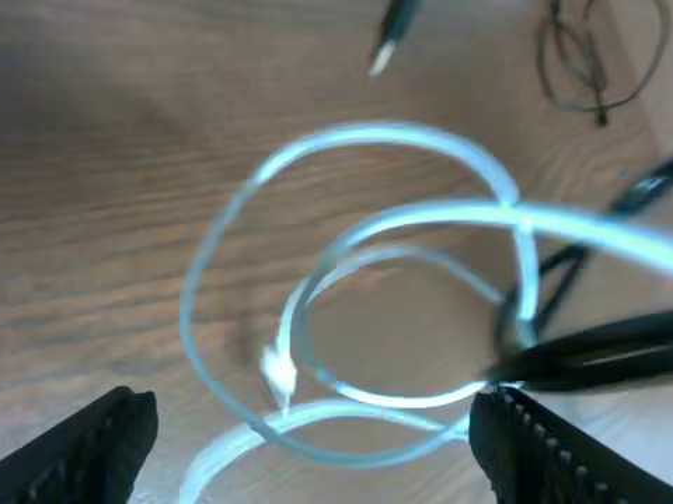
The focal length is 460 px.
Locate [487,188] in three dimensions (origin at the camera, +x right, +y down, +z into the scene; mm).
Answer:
(142, -61, 438)

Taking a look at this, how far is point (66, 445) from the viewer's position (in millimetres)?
67

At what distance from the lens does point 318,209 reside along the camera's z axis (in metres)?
0.312

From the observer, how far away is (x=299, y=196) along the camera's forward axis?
0.304m

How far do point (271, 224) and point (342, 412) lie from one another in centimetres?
12.9

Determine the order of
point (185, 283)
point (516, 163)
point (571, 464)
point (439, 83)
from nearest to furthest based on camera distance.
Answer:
1. point (571, 464)
2. point (185, 283)
3. point (439, 83)
4. point (516, 163)

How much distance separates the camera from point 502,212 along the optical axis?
1.467 feet

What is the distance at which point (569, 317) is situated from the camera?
48.7cm

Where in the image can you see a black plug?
(391, 34)

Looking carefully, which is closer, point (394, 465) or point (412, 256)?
point (394, 465)

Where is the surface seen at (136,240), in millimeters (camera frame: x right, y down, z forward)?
(-106, -6, 236)

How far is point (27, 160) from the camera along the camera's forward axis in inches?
8.31

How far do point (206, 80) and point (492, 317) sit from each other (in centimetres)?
30.2

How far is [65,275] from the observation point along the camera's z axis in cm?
21.2

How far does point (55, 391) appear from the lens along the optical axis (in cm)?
20.2

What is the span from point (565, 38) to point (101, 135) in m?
0.615

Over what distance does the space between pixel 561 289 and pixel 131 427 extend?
1.588ft

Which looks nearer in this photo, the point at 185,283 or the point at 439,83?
the point at 185,283

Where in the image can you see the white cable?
[356, 140]
